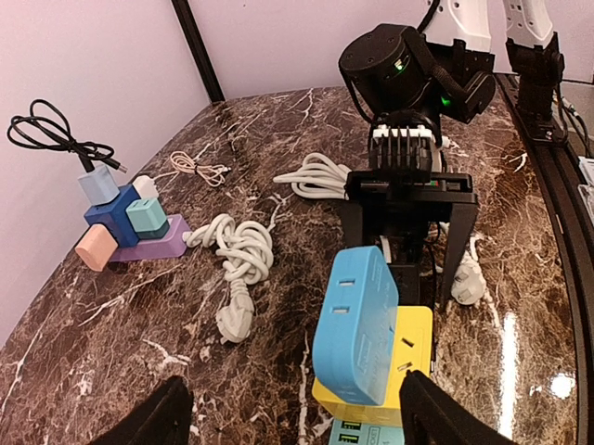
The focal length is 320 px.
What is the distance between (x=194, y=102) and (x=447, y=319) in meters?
0.800

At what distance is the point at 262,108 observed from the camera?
67.3cm

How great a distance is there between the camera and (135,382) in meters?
0.267

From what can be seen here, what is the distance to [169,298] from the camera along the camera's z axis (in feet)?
1.108

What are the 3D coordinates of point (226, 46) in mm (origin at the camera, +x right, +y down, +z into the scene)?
(-169, -478, 757)

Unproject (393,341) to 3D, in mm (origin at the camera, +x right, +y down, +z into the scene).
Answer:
(53, 61, 151)

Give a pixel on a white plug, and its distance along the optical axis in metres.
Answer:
(232, 320), 0.263 metres

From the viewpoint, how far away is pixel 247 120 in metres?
0.641

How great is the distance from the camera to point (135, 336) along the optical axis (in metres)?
0.309

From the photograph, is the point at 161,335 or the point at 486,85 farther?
the point at 161,335

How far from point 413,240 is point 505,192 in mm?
172

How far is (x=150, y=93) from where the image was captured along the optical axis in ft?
2.170

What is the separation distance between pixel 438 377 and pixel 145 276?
346 millimetres

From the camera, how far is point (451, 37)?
0.765 ft

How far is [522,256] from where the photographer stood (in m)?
0.255

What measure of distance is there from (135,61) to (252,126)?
0.331 m

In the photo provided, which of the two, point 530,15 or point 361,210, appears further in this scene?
point 530,15

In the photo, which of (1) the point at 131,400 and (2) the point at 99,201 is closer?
(1) the point at 131,400
